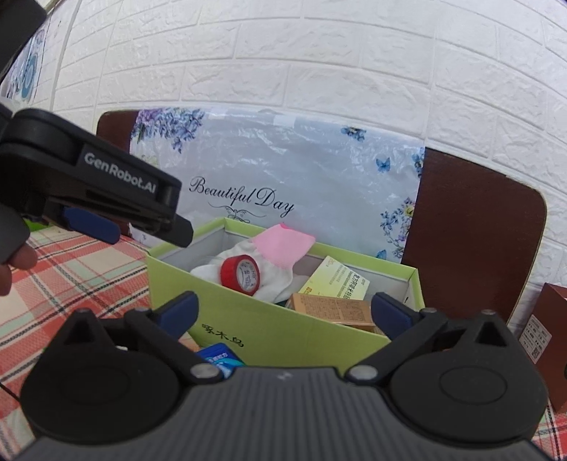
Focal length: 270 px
[INFO] camera distance the spot at pixel x=275, y=32 minus the spot at pixel x=208, y=368: 271 millimeters
[INFO] camera distance the spot at pixel x=347, y=269 minus the spot at pixel x=117, y=195: 242 millimeters
[INFO] camera distance the spot at pixel x=484, y=80 minus the spot at pixel x=93, y=192: 161 millimeters
[INFO] the spot at pixel x=112, y=184 z distance from camera: 85 millimeters
[INFO] range the spot at pixel x=484, y=80 to the spot at pixel x=275, y=32: 313 millimeters
[INFO] measured distance the spot at pixel x=117, y=195 to the spot at pixel x=93, y=192: 15 millimeters
